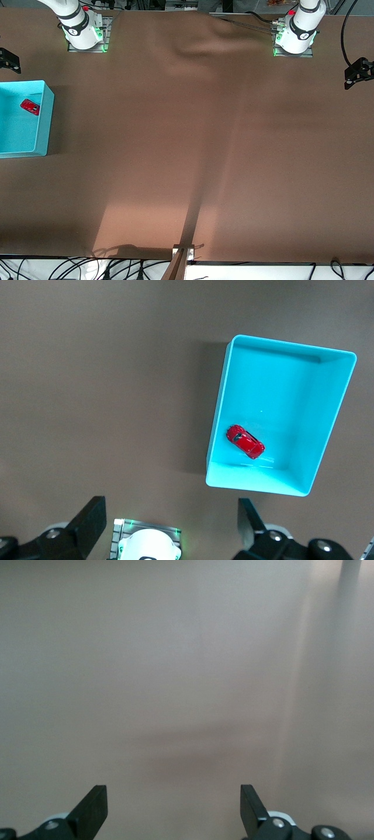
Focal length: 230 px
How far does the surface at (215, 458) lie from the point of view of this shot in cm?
49.8cm
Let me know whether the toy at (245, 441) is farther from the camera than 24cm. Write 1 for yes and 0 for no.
1
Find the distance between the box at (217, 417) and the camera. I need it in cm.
40.5cm
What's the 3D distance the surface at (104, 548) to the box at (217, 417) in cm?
46.5cm
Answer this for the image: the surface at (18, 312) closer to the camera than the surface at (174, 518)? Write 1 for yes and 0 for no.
1
